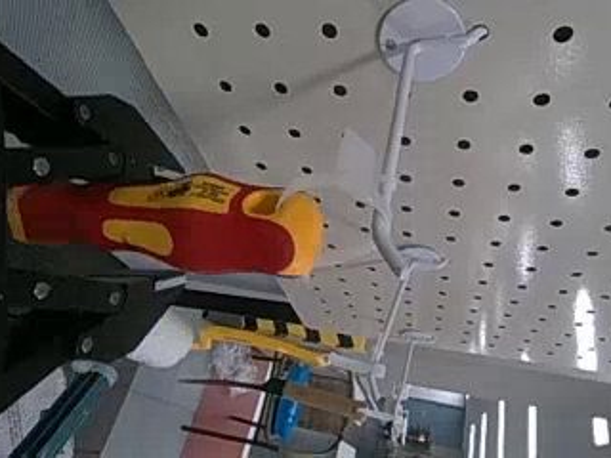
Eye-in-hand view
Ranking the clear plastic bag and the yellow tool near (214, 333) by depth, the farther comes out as the clear plastic bag.
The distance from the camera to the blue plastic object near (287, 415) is 207.5 cm.
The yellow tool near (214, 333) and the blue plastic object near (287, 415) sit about 198.7 cm from each other.
